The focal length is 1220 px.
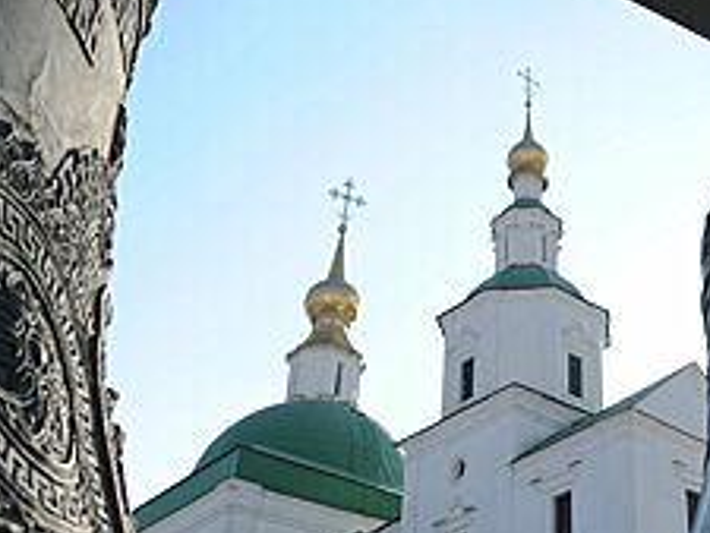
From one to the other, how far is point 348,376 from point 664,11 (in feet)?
92.4

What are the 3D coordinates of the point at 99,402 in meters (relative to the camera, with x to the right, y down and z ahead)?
(-0.21, 0.11, 1.07)

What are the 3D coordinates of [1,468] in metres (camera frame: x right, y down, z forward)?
(-0.23, 0.14, 0.88)

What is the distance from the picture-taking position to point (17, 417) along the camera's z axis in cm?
93

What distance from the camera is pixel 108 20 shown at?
1223mm

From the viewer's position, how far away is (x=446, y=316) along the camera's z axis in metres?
25.6

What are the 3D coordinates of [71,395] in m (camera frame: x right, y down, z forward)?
(-0.22, 0.10, 1.02)

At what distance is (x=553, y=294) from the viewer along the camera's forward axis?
24137mm

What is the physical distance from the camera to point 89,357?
1084 millimetres

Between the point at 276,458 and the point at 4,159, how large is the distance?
2665cm

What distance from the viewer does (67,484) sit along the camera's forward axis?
96 centimetres

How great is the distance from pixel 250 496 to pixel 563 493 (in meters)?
7.32

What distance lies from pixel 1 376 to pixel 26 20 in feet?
1.12

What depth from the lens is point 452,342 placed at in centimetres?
2554

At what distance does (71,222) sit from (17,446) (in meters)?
0.26

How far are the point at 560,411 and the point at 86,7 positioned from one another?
74.7 ft

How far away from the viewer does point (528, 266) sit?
82.5 ft

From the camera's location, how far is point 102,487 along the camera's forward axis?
3.33ft
